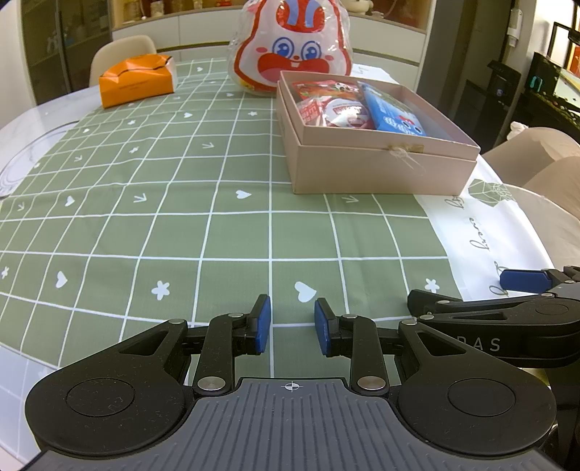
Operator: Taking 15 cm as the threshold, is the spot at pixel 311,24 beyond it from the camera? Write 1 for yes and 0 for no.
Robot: 1
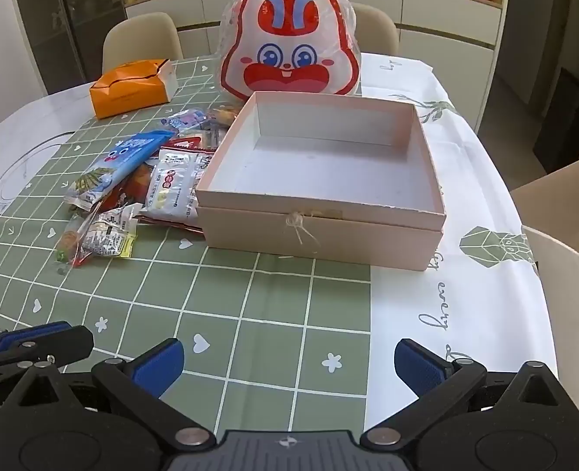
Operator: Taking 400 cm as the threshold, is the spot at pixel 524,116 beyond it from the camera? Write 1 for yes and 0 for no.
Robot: 0
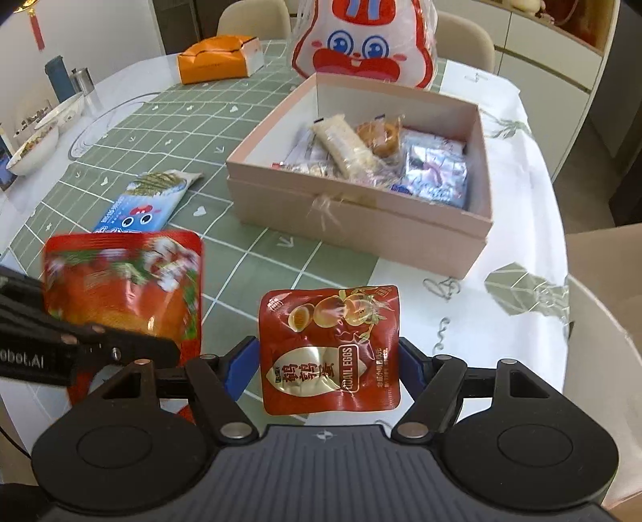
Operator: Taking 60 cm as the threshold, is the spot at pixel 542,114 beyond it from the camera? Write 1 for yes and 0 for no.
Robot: 1
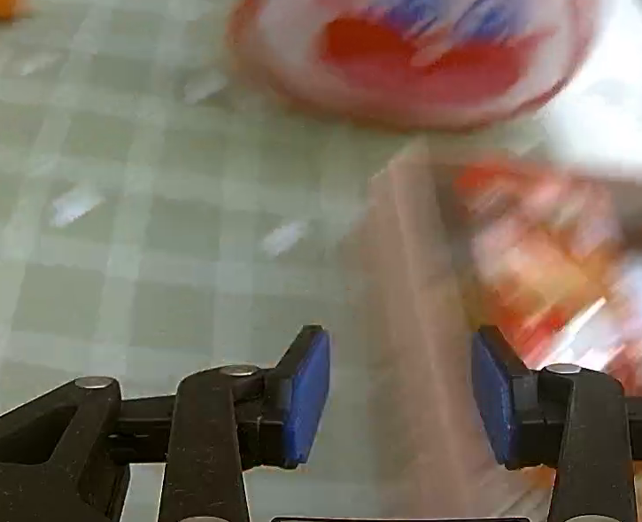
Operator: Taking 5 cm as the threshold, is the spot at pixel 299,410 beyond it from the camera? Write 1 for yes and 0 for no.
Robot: 1
